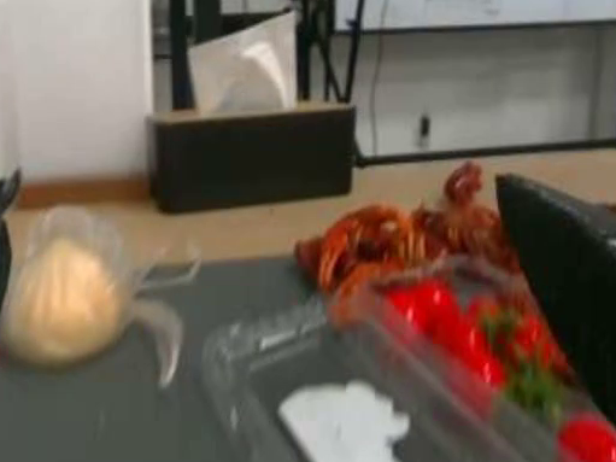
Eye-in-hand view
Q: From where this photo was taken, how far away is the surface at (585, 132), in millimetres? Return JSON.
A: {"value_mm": 3305}
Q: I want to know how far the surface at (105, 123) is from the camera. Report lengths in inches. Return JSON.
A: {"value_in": 24.0}
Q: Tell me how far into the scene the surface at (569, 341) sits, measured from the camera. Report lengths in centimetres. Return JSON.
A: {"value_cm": 11.1}
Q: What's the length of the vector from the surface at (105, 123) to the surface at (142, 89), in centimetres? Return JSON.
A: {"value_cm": 4.9}
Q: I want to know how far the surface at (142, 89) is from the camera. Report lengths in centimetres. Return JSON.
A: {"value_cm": 61.7}
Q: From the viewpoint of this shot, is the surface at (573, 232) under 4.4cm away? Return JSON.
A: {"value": false}
